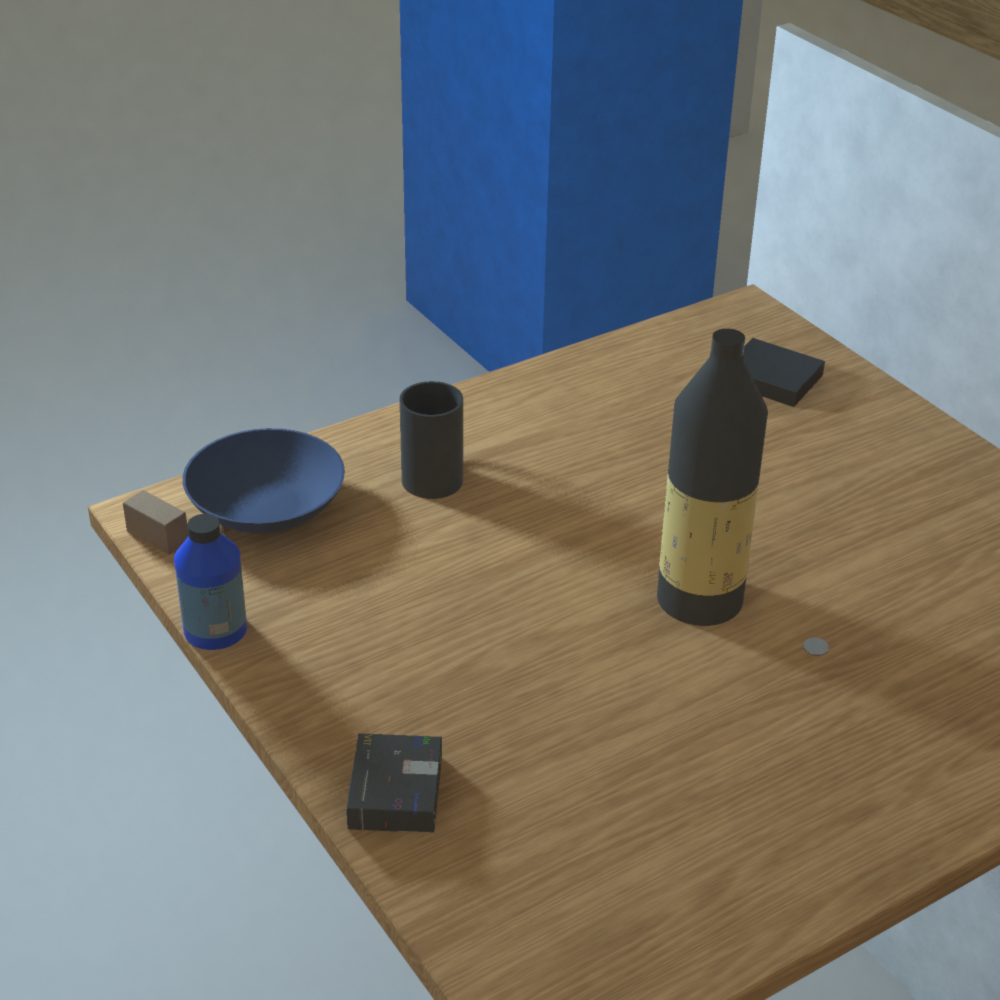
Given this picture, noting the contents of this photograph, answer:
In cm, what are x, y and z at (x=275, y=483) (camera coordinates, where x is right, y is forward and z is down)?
(-24.8, 187.4, -1.8)

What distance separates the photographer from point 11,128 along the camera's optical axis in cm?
476.7

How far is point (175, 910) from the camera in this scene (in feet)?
8.444

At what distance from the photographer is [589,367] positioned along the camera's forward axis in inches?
81.91

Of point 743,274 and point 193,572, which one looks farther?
point 743,274

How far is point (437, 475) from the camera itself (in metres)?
1.844

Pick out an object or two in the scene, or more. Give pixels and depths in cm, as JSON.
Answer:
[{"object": "mug", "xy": [431, 439], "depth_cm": 181.4}]

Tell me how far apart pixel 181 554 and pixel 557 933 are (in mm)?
515

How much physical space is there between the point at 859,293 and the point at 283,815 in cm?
127.5

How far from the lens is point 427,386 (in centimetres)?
185.1

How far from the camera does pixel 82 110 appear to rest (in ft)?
15.976

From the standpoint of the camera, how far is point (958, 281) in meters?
1.924

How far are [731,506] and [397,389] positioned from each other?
2.179m

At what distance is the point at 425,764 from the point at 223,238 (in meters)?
2.974

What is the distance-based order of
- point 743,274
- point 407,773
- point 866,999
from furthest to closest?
1. point 743,274
2. point 866,999
3. point 407,773

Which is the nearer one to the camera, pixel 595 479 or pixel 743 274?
pixel 595 479

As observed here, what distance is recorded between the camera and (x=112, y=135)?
4.740 meters

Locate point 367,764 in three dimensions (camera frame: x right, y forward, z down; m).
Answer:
(-0.117, 1.503, 0.234)
